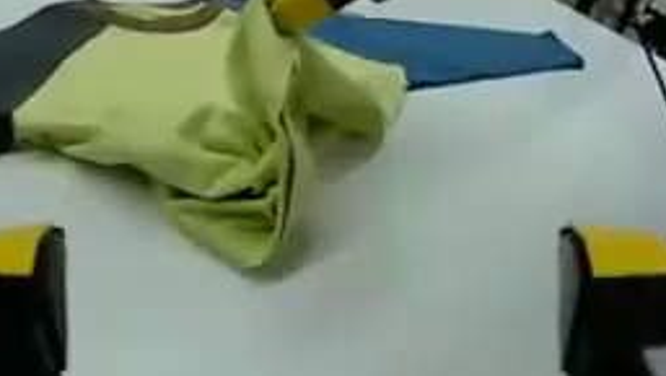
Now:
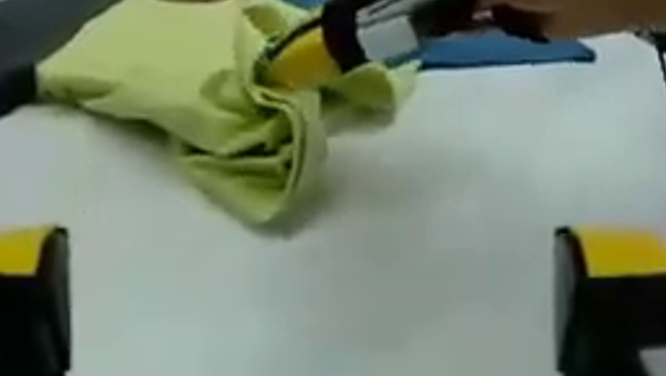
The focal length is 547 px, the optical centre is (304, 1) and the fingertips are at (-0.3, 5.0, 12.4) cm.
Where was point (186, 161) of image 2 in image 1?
[172, 206]
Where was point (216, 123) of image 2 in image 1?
[201, 165]
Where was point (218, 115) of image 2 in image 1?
[203, 157]
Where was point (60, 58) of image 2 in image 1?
[37, 101]
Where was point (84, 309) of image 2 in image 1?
[78, 325]
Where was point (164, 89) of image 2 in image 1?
[145, 132]
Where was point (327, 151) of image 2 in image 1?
[316, 185]
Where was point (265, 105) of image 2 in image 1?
[249, 140]
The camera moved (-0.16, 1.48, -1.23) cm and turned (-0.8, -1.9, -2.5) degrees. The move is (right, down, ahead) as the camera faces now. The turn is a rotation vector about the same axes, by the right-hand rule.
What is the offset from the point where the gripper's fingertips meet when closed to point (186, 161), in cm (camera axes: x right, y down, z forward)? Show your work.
Match in image 1: (172, 206)
Lens distortion: too large to triangulate
Depth by eye ≈ 29.4 cm
Right of the camera ≈ -6.7 cm
Down from the camera ≈ 9.0 cm
From the fingertips = (right, down, depth) − fingertips = (-6.7, 9.0, 29.4) − (-0.3, 5.0, 12.4) = (-6.4, 4.0, 17.0) cm
Between the fingers? no
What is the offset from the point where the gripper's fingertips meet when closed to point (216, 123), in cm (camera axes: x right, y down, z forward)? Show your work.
Match in image 1: (201, 165)
Lens distortion: too large to triangulate
Depth by eye ≈ 28.9 cm
Right of the camera ≈ -4.8 cm
Down from the camera ≈ 6.6 cm
From the fingertips = (right, down, depth) − fingertips = (-4.8, 6.6, 28.9) − (-0.3, 5.0, 12.4) = (-4.5, 1.6, 16.5) cm
Between the fingers? no
